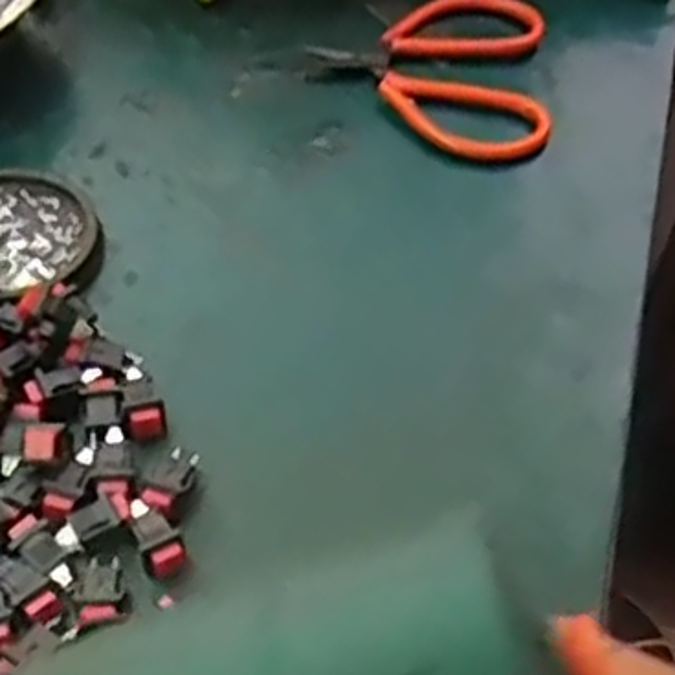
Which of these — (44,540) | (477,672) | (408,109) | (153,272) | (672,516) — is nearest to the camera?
(477,672)

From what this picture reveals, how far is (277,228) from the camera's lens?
45.2 centimetres

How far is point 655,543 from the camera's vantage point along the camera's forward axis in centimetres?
103.1

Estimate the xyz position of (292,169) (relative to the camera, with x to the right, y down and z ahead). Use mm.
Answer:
(-18, -68, 468)

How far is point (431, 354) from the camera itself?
1.412 feet

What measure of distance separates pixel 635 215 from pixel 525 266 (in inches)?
2.05

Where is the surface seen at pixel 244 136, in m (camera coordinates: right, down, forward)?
(-0.038, -0.082, 0.477)

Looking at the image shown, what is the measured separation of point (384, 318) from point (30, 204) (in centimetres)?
14.1

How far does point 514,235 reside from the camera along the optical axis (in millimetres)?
455

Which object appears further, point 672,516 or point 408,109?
point 672,516

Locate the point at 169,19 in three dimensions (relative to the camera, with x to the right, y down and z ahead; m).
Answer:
(-0.075, -0.142, 0.521)

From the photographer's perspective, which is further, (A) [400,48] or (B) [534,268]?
(A) [400,48]

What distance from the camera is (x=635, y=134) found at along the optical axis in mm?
491

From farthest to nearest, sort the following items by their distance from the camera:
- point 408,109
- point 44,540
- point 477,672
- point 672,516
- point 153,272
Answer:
1. point 672,516
2. point 408,109
3. point 153,272
4. point 44,540
5. point 477,672

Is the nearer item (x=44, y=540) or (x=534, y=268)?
(x=44, y=540)

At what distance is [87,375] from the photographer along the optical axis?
38.7 centimetres

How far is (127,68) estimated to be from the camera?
50.1 centimetres

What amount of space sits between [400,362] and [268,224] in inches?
3.01

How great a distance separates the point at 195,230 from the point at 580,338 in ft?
0.505

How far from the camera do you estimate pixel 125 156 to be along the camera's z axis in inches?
18.36

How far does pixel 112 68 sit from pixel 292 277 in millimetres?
134

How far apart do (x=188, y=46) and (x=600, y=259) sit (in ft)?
0.675

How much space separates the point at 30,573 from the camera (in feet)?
1.117
